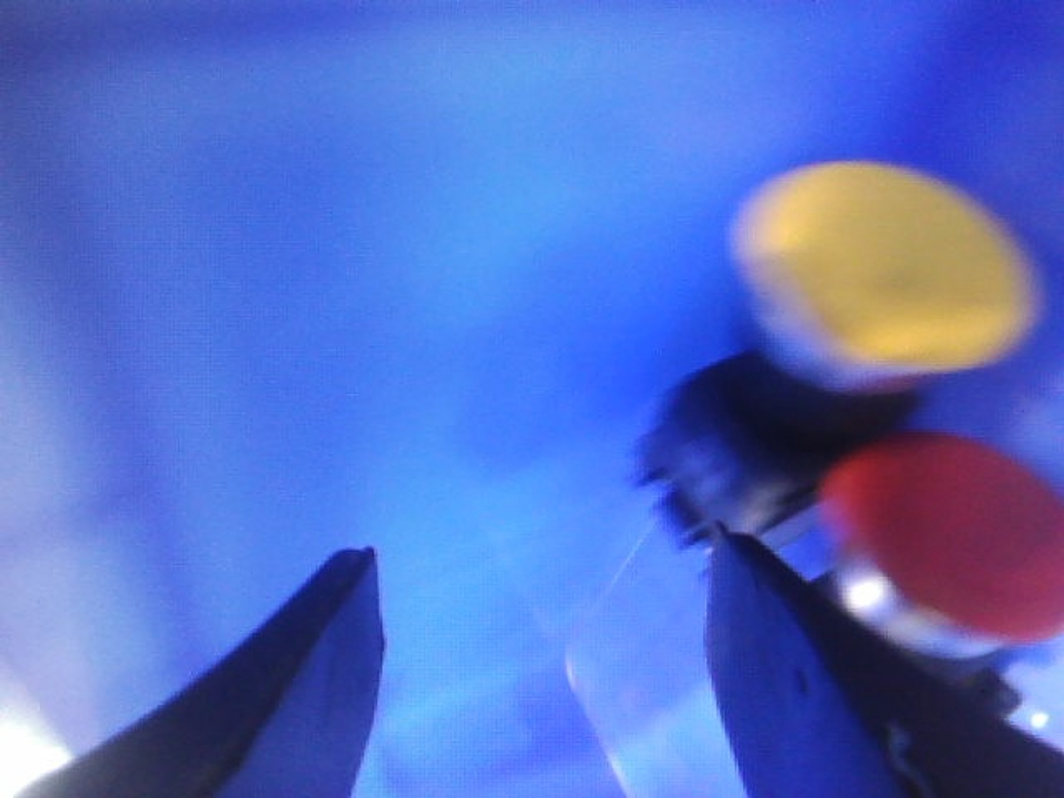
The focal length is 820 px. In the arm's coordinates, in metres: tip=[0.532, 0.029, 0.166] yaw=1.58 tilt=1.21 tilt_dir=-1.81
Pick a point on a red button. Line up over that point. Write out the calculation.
Red button: at (961, 527)
Where the gripper would land: (851, 552)
Error right in the image ≈ 0.009 m
Error up in the image ≈ 0.005 m
Image right, in the arm's axes = (cos(yaw), sin(yaw)) = (cos(1.58), sin(1.58)) = (-0.009, 1.000)
Image up, in the arm's axes = (-sin(yaw), cos(yaw)) = (-1.000, -0.009)
Move = error right × image right + error up × image up = 0.009 × (-0.009, 1.000) + 0.005 × (-1.000, -0.009) = (-0.005, 0.009) m
New position = tip + move = (0.532, 0.029) + (-0.005, 0.009) = (0.527, 0.038) m
Length of the move = √((-0.005)² + 0.009²) = 0.010 m
Lined up before the move (within 0.02 m)? 0.010 < 0.02, so yes
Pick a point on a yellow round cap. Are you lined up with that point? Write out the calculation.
Yellow round cap: at (915, 281)
Where the gripper would land: (851, 552)
Error right in the image ≈ 0.000 m
Error up in the image ≈ 0.044 m
Image right, in the arm's axes = (cos(yaw), sin(yaw)) = (cos(1.58), sin(1.58)) = (-0.009, 1.000)
Image up, in the arm's axes = (-sin(yaw), cos(yaw)) = (-1.000, -0.009)
Move = error right × image right + error up × image up = 0.000 × (-0.009, 1.000) + 0.044 × (-1.000, -0.009) = (-0.044, 0.000) m
New position = tip + move = (0.532, 0.029) + (-0.044, 0.000) = (0.488, 0.029) m
Length of the move = √((-0.044)² + 0.000²) = 0.044 m
Lined up (within 0.02 m)? 0.044 ≥ 0.02, so no
